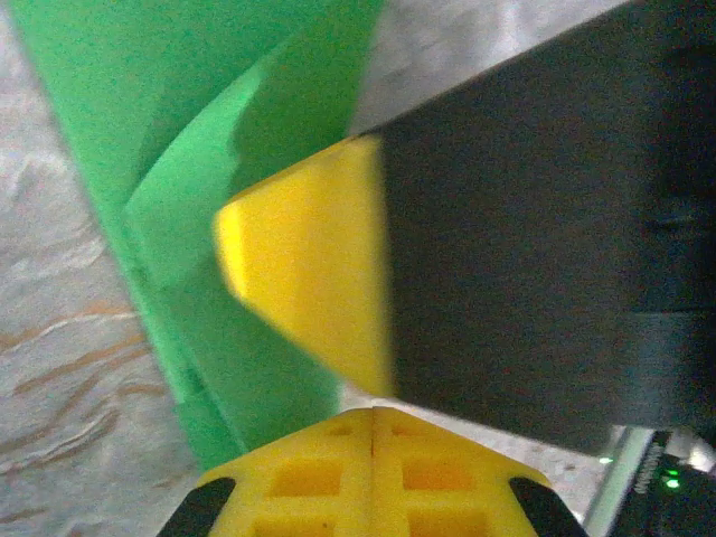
How far back from the lens is the spot at pixel (140,55)? Use mm.

Roughly 77 mm.

What's the additional depth of the spot at pixel (525,48) compared with the spot at pixel (258,58)? Use mm.

Roughly 70 mm.

what depth is the spot at pixel (66,469) at
Use mm.

Roughly 74 mm.

What is the direct line distance between the spot at pixel (227,271) and the spot at pixel (66,469)? Use mm.

Roughly 43 mm.

Estimate the camera's range to the spot at pixel (227,271). Use mm.

Roughly 79 mm.

Tell me the distance from the camera to the spot at pixel (144,49). Use mm.

Roughly 77 mm.

